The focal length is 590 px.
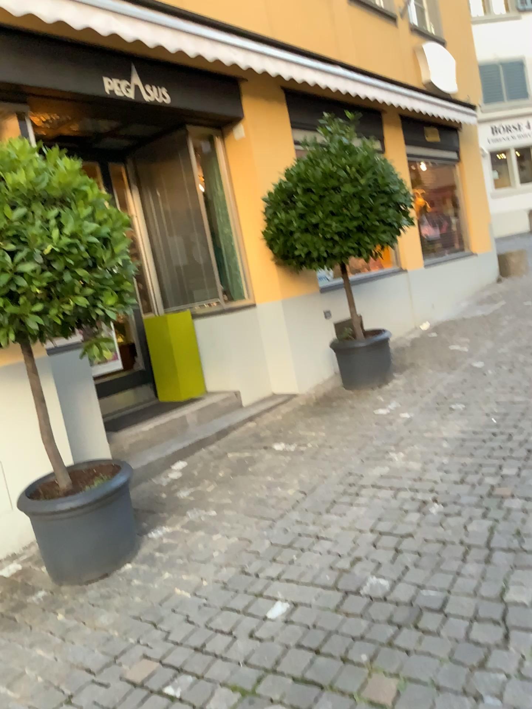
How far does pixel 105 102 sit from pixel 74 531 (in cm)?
297

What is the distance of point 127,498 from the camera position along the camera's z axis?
2992 millimetres

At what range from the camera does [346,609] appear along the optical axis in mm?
2223

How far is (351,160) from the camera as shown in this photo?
473 centimetres

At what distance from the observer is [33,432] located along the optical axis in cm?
346

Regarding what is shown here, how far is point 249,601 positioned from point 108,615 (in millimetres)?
632

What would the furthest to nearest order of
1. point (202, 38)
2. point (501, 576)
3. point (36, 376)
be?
point (202, 38)
point (36, 376)
point (501, 576)

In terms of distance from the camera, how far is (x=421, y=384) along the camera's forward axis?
4977 mm

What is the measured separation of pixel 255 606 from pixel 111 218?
70.1 inches

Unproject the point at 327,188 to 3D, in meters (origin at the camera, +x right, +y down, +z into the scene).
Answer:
(0.51, -1.29, 4.82)

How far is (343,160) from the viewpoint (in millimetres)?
4746

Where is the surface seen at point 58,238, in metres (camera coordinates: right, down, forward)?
(-0.84, -0.44, 2.40)

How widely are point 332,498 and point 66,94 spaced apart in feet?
10.1

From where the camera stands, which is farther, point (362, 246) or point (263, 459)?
point (362, 246)

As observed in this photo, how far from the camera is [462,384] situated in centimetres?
475

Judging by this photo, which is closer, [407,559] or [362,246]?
[407,559]

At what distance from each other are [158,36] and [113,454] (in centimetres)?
300

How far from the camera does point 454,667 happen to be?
6.00ft

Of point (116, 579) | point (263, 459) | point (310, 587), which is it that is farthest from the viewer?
point (263, 459)

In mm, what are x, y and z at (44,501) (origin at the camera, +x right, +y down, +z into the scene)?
(-1030, 723, 2770)

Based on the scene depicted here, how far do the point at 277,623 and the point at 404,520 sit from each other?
0.85m

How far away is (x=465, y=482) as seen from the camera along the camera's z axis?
3.06 meters

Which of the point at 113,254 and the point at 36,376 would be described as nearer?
the point at 113,254
